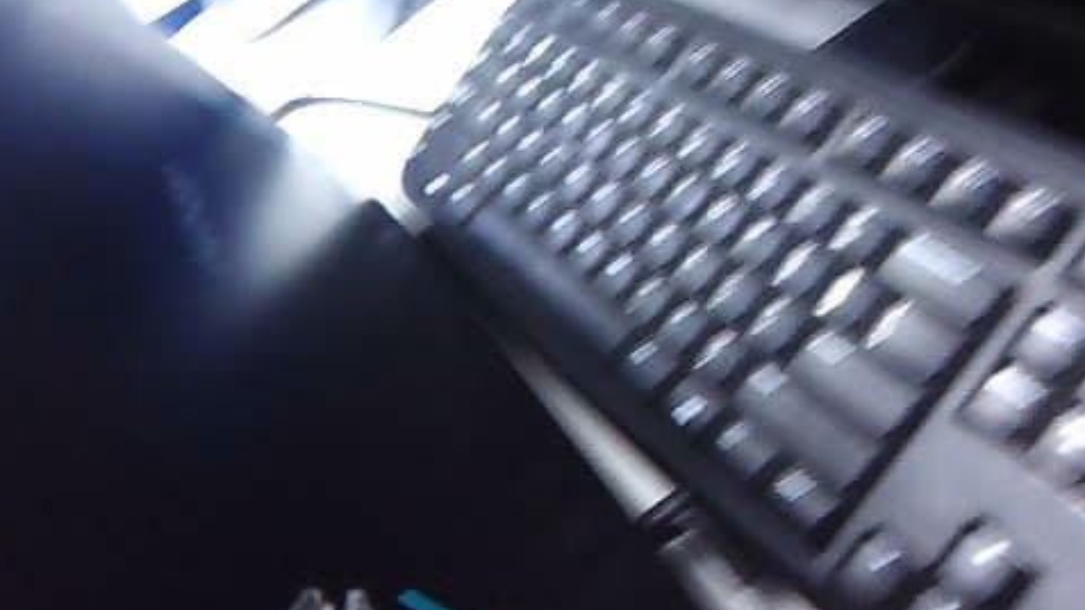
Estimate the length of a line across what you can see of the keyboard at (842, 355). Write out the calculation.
Actual span ≈ 14.5 cm
Opposite edges: (707, 508), (1039, 134)
Apparent span = √((1039 − 707)² + (508 − 134)²) = 500 px
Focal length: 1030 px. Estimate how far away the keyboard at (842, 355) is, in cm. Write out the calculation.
Depth = focal length × actual span / apparent span = 1030 × 14.5 / 500 = 29.9 cm
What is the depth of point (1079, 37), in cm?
22.3
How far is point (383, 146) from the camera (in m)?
0.566
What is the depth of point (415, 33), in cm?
63.6
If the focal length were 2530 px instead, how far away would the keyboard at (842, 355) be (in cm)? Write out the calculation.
Depth = focal length × actual span / apparent span = 2530 × 14.5 / 500 = 73.4 cm
